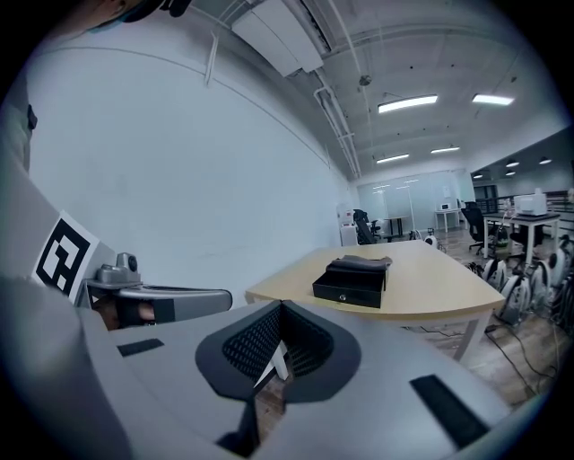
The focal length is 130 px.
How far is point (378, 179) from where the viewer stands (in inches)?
165.81

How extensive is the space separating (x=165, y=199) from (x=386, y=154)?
5.903 m

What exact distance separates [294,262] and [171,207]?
0.906m

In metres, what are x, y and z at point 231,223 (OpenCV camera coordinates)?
(-0.290, -0.036, 0.683)

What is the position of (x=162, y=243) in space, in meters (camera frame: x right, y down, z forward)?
(-0.471, 0.049, 0.406)

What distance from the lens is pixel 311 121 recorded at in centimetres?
222.6

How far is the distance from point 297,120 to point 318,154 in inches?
27.38

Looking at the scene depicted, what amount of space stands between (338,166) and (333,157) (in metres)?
0.467

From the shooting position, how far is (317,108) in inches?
82.51

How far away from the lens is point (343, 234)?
247.7 centimetres

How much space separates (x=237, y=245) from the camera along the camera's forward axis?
2.273ft

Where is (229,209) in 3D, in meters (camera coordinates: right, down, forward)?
(-0.305, -0.107, 0.678)

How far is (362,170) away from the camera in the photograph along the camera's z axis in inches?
176.83

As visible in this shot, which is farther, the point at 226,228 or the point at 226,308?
the point at 226,228

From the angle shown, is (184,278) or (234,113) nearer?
(184,278)

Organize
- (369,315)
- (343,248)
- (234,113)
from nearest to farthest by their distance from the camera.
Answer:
(369,315), (234,113), (343,248)

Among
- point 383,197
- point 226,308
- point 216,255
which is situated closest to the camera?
point 226,308

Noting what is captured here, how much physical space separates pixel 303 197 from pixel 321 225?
1.675 feet

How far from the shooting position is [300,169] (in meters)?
1.463

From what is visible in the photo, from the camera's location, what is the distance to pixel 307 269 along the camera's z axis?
2.809 ft

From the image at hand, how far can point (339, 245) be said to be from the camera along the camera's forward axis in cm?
237.1

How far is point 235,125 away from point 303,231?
1.054 metres
